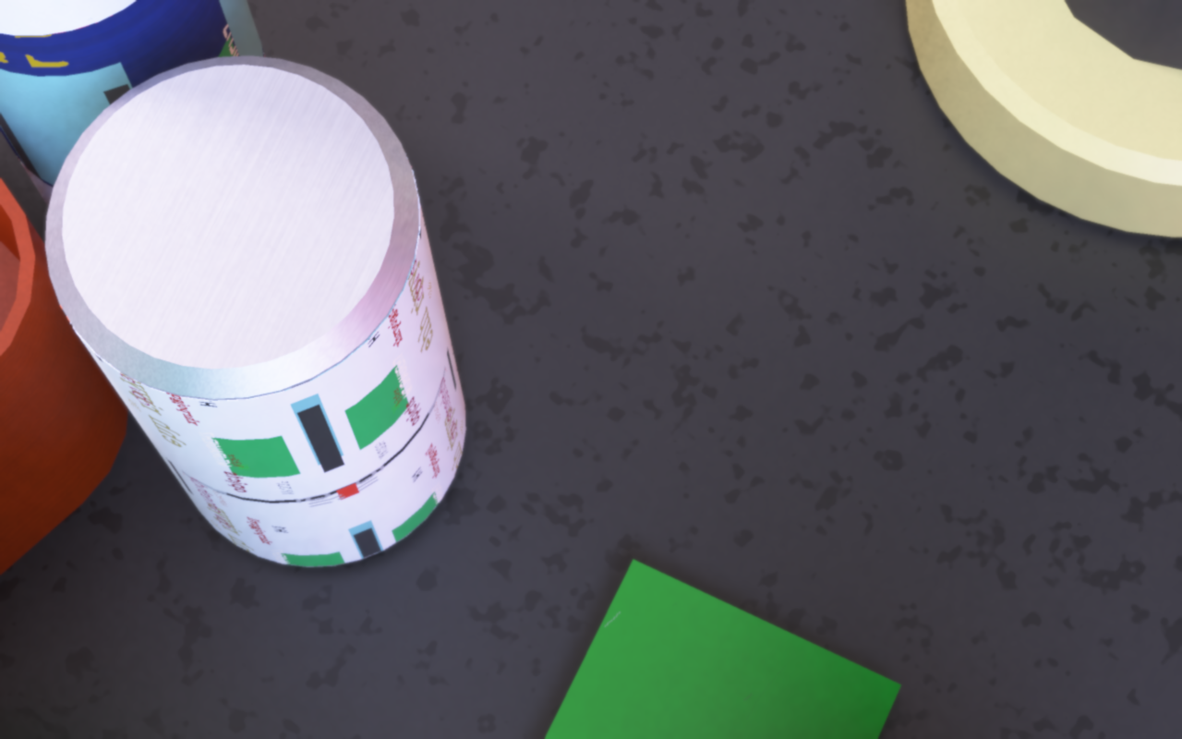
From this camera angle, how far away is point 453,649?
0.46 metres

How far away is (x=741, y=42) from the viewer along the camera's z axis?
0.51 m

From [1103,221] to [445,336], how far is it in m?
0.17

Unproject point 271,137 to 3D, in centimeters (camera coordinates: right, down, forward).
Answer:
(-5.6, -4.1, 36.9)

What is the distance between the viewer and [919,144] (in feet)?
1.65

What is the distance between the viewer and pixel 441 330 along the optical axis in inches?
16.26

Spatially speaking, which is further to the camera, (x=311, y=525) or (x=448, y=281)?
(x=448, y=281)

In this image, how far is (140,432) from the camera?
48.0 cm

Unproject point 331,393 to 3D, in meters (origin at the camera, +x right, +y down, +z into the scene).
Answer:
(-0.046, 0.004, 0.369)

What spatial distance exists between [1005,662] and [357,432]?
15.9cm

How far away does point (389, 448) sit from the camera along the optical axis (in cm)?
41.2

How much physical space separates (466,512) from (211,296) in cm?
12.7

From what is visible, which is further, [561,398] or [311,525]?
[561,398]

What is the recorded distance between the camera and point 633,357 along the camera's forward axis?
0.48 metres

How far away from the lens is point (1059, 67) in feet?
1.54

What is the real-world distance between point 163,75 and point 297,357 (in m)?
0.06

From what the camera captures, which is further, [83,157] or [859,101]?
[859,101]
